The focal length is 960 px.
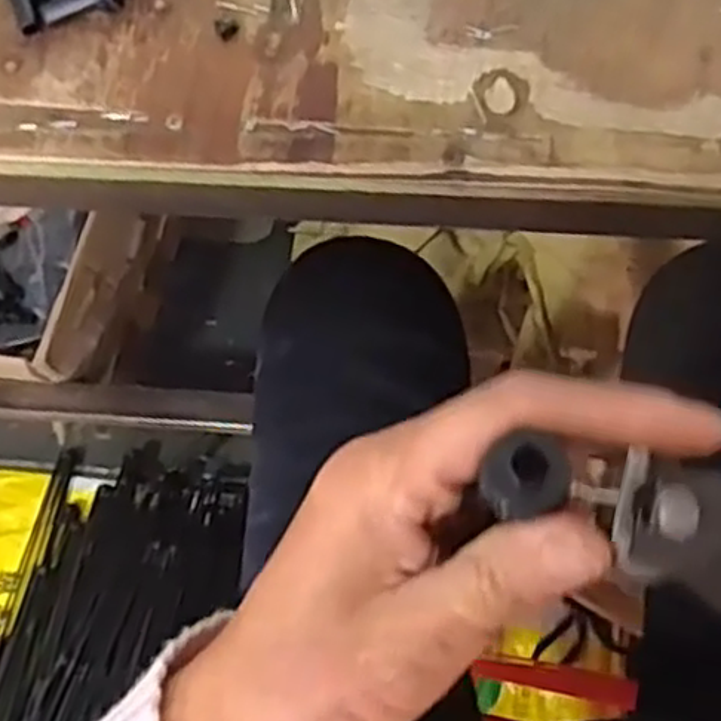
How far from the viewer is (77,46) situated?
46.2 cm

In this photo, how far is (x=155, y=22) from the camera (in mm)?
460

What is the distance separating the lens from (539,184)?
41.0 cm

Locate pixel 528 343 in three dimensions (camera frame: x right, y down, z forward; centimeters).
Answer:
(19.4, -2.0, 108.2)

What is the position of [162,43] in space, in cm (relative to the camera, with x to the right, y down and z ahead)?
(-9.0, -14.6, 45.6)

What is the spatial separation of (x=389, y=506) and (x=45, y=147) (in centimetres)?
29.8

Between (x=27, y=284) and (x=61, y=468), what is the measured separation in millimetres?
237

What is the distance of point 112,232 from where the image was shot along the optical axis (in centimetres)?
103.6

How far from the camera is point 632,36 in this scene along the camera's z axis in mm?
419

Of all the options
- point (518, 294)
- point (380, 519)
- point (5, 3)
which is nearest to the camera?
point (380, 519)

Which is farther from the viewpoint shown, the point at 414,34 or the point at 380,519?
the point at 414,34

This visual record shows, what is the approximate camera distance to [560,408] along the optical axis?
8.43 inches

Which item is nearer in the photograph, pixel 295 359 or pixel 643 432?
pixel 643 432

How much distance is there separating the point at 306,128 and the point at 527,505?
0.872 feet

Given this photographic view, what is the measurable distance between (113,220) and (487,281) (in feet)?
1.399

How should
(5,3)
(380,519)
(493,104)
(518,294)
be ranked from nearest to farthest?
(380,519), (493,104), (5,3), (518,294)

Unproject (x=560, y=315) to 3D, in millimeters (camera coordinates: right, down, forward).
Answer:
(225, -51, 1057)

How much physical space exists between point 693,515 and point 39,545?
1061 mm

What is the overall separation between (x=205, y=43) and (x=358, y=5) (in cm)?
7.3

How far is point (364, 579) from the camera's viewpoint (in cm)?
23.0

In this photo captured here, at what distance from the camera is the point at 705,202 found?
0.400m

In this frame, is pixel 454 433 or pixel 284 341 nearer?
pixel 454 433

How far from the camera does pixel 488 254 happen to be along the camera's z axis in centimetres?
114.5
